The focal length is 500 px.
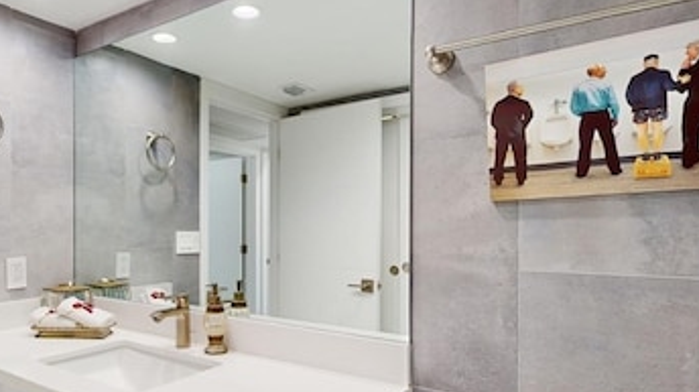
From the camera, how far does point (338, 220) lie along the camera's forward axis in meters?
1.62

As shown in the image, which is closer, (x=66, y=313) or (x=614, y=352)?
(x=614, y=352)

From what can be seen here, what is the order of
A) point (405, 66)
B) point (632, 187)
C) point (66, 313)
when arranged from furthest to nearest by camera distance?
1. point (66, 313)
2. point (405, 66)
3. point (632, 187)

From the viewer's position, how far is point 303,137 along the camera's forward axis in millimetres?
1693

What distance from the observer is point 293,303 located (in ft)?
5.30

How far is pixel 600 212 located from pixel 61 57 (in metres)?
2.11

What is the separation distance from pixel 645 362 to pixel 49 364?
1604mm

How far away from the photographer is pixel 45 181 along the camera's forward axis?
1959mm

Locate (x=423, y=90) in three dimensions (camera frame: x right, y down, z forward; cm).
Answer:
(18, -27, 141)

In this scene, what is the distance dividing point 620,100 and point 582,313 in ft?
1.50

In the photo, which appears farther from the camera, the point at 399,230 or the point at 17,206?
the point at 17,206

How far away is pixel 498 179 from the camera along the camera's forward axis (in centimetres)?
127

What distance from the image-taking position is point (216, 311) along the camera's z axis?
5.18 ft

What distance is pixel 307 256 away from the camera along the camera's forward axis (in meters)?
1.65

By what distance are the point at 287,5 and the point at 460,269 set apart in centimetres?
100

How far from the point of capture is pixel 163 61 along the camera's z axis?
6.52 ft

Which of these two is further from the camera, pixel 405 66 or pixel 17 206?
pixel 17 206

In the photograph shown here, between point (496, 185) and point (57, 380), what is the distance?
1.24 metres

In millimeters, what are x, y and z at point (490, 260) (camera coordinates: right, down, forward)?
(322, 163, 1292)

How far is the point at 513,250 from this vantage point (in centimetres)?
127

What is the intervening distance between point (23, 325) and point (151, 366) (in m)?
0.67

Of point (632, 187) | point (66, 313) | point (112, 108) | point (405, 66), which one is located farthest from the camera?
point (112, 108)

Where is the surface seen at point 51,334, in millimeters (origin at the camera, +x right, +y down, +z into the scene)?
(-1126, 522, 1680)
